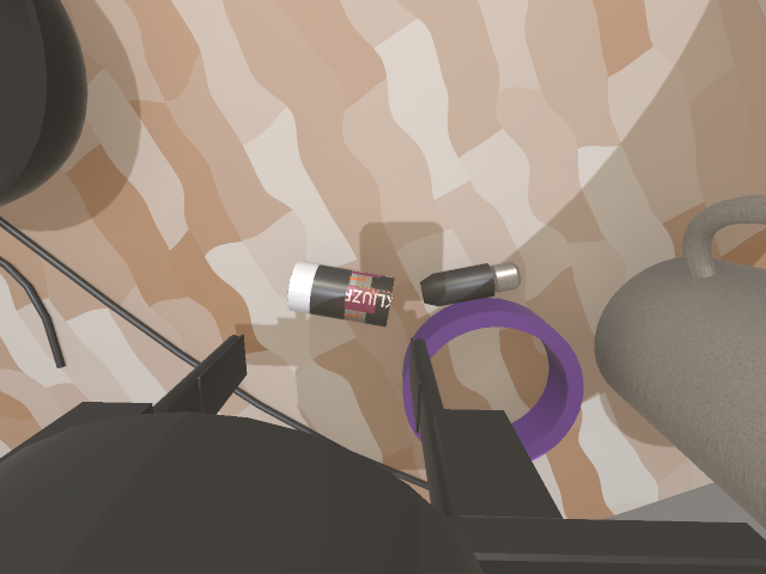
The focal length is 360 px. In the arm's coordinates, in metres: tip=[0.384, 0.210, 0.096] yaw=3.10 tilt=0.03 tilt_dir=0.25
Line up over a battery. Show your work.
Battery: pixel (340, 293)
Going straight down, the gripper lands at: (349, 305)
Error right in the picture ≈ -0.004 m
Error up in the picture ≈ 0.006 m
Picture right, in the arm's axes = (cos(yaw), sin(yaw)) = (cos(3.10), sin(3.10)) = (-0.999, 0.042)
Picture up, in the arm's axes = (-sin(yaw), cos(yaw)) = (-0.042, -0.999)
Move = error right · picture right + error up · picture up = -0.004 · (-0.999, 0.042) + 0.006 · (-0.042, -0.999) = (0.004, -0.006) m
Target = tip + move = (0.384, 0.210) + (0.004, -0.006) = (0.388, 0.204) m
Length of the move = √(0.004² + (-0.006)²) = 0.007 m
Already lined up (within 0.02 m)? 0.007 < 0.02, so yes
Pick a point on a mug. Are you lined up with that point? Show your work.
Mug: pixel (698, 354)
Going straight down, the gripper lands at: (349, 305)
Error right in the picture ≈ 0.136 m
Error up in the picture ≈ -0.003 m
Picture right, in the arm's axes = (cos(yaw), sin(yaw)) = (cos(3.10), sin(3.10)) = (-0.999, 0.042)
Picture up, in the arm's axes = (-sin(yaw), cos(yaw)) = (-0.042, -0.999)
Move = error right · picture right + error up · picture up = 0.136 · (-0.999, 0.042) + (-0.003) · (-0.042, -0.999) = (-0.136, 0.009) m
Target = tip + move = (0.384, 0.210) + (-0.136, 0.009) = (0.248, 0.219) m
Length of the move = √((-0.136)² + 0.009²) = 0.136 m
Lined up (within 0.02 m)? 0.136 ≥ 0.02, so no
